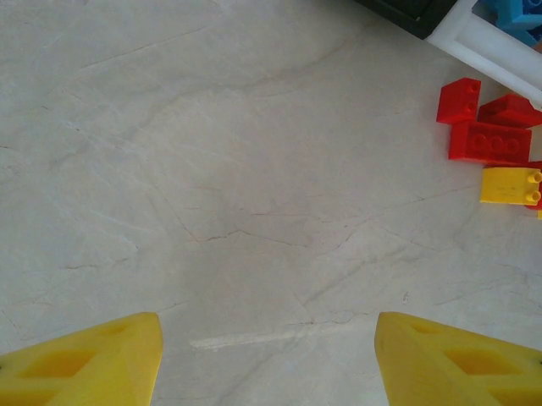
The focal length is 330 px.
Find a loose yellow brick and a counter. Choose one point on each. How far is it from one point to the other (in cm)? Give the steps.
Loose yellow brick: at (511, 185), depth ≈ 28.6 cm
Counter: at (254, 169), depth ≈ 27.5 cm
Gap in the image plane ≈ 22.3 cm
Depth gap = 28.6 − 27.5 = 1.1 cm
Straight-line distance = √(gap in the image plane² + depth gap²) = √(22.3² + 1.1²) = 22.3 cm
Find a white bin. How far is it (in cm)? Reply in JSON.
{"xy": [483, 42], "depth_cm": 25.8}
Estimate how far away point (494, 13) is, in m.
0.29
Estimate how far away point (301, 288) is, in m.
0.28
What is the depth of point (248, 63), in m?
0.27
